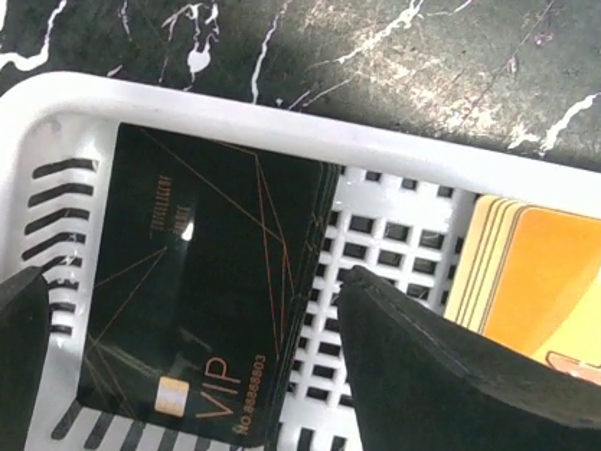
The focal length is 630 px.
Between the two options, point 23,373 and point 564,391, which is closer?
point 564,391

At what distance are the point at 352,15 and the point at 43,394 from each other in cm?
13.9

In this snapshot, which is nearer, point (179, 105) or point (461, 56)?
point (179, 105)

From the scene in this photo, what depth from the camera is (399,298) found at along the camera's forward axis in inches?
4.90

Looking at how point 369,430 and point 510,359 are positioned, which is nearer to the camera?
point 510,359

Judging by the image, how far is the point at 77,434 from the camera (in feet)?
0.555

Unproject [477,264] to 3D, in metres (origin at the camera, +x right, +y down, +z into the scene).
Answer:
(0.043, 0.009, 0.164)

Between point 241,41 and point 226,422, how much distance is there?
0.347ft

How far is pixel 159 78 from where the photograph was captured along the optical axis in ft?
0.548

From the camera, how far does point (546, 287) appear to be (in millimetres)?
163

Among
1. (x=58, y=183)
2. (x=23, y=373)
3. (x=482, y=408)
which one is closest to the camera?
(x=482, y=408)

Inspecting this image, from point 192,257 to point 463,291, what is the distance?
7.0 cm

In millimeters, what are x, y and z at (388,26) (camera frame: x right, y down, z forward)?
(22, -52, 166)

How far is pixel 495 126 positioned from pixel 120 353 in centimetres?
11.9

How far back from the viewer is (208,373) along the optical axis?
17.3 centimetres

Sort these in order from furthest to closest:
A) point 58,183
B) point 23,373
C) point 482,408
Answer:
point 58,183 > point 23,373 > point 482,408

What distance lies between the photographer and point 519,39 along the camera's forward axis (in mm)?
167

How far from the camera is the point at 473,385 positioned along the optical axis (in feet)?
0.278

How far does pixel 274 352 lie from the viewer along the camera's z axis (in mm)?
172

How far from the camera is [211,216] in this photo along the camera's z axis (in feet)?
0.532

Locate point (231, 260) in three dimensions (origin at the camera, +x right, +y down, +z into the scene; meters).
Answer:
(-0.019, 0.009, 0.165)

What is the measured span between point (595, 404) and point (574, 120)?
0.112 metres

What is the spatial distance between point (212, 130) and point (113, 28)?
58mm
